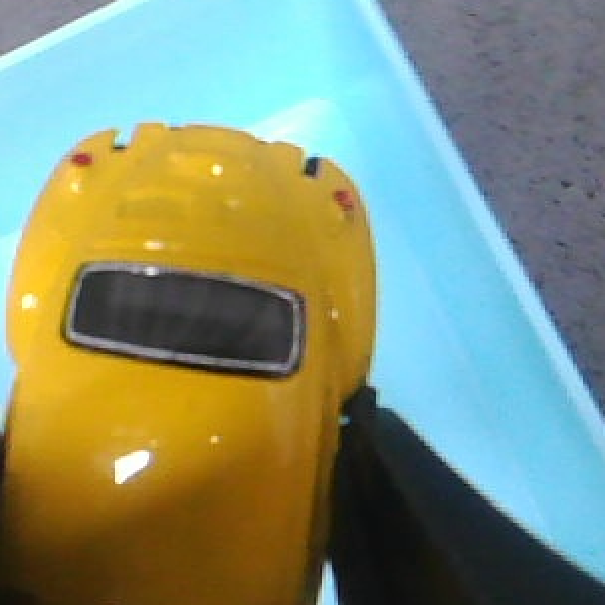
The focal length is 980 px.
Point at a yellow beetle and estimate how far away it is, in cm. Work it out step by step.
Position in the image: (191, 292)
Endpoints: (6, 438), (329, 480)
Size in the image = √((329 − 6)² + (480 − 438)²) = 326 px
Physical size ≈ 3.6 cm
Depth = focal length × physical size / size in the image = 980 × 3.6 / 326 = 10.8 cm
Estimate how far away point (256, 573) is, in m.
0.103
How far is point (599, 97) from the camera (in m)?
0.349
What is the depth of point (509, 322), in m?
0.259
